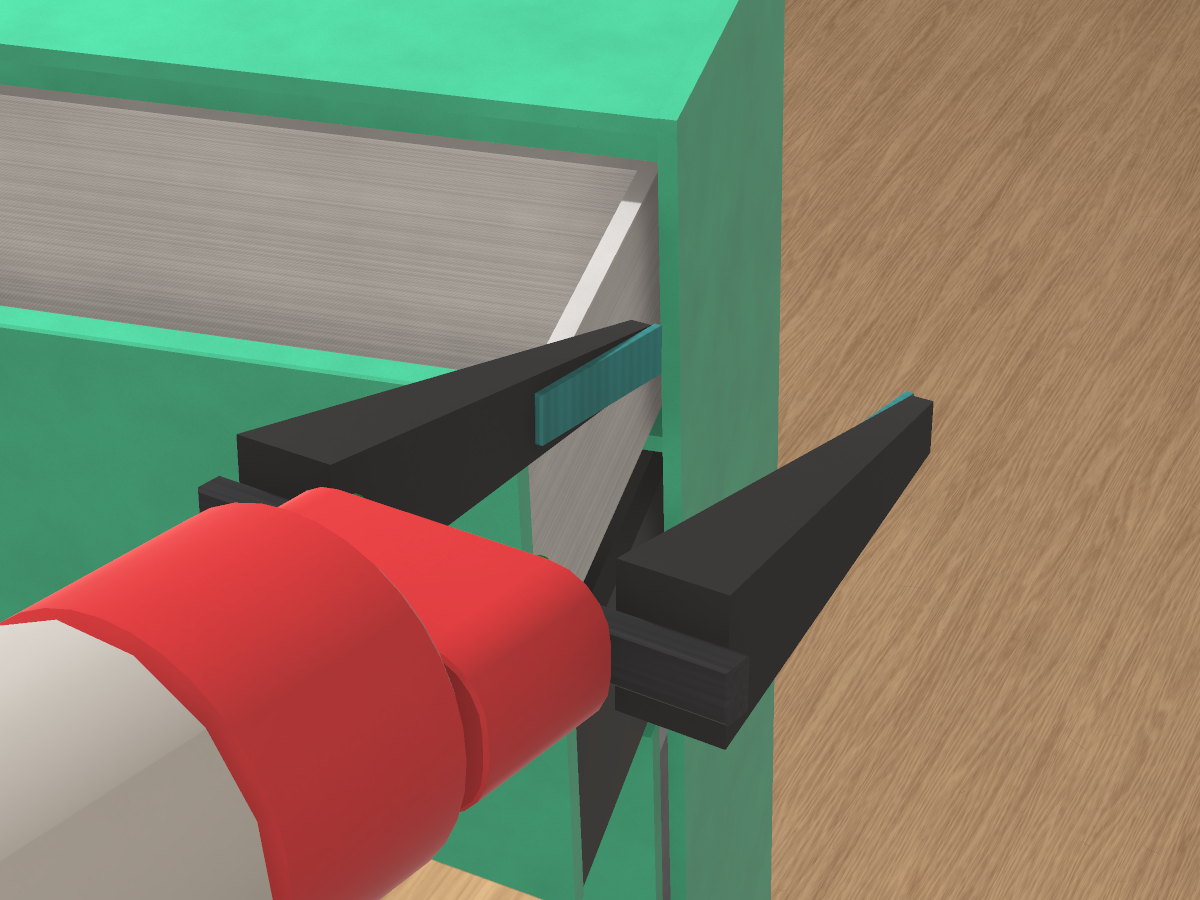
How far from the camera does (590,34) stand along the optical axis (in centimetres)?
103.0

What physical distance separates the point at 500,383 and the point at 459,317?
647mm

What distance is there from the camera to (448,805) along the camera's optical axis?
347 millimetres

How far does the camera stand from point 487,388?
1.424 feet

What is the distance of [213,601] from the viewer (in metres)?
0.329

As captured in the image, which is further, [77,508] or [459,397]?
[77,508]

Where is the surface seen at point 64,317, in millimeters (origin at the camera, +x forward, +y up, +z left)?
(896, 46, 184)

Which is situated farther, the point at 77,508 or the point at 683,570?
the point at 77,508

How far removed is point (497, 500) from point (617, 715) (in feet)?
0.749

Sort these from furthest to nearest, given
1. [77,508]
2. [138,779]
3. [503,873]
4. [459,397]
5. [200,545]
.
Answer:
1. [503,873]
2. [77,508]
3. [459,397]
4. [200,545]
5. [138,779]

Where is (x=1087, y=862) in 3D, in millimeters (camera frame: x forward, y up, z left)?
(1687, -267, -316)

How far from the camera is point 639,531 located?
1073 mm

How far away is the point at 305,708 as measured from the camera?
0.325 metres

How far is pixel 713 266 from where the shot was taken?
1.075 meters

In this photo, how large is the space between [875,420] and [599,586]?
61.8cm

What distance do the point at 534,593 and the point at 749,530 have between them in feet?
0.127

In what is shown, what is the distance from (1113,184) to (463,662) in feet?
6.849

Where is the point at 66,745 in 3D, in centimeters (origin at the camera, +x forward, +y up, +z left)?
(30.3, -3.4, 6.2)

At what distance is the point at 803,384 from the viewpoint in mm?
2124

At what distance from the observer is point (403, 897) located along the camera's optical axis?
31.10 inches

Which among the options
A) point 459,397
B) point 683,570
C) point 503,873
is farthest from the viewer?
point 503,873
